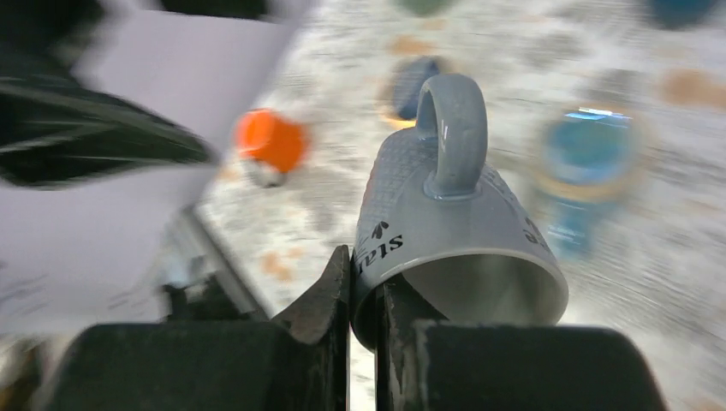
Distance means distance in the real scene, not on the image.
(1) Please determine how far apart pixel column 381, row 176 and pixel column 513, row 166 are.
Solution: approx 0.330 m
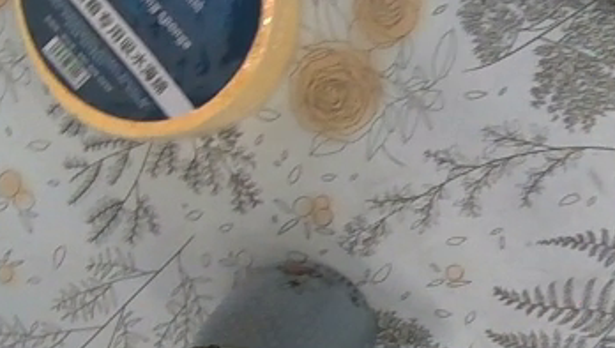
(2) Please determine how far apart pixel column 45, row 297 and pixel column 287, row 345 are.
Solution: approx 0.160 m
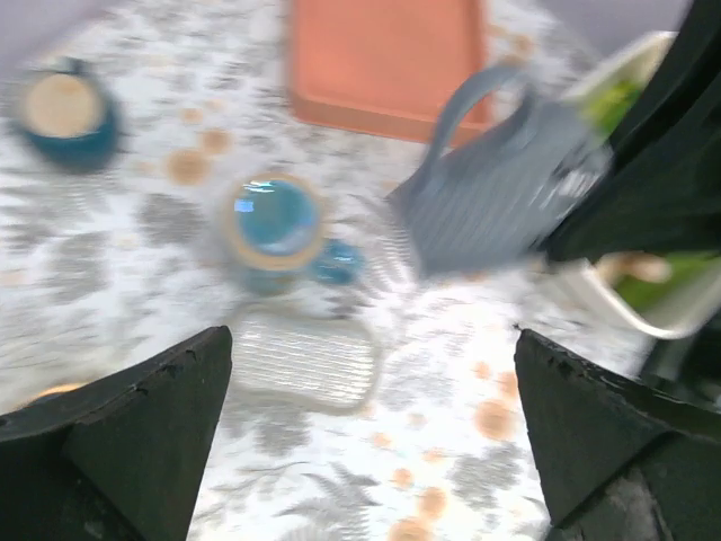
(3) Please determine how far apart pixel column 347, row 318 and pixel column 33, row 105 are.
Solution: approx 0.334 m
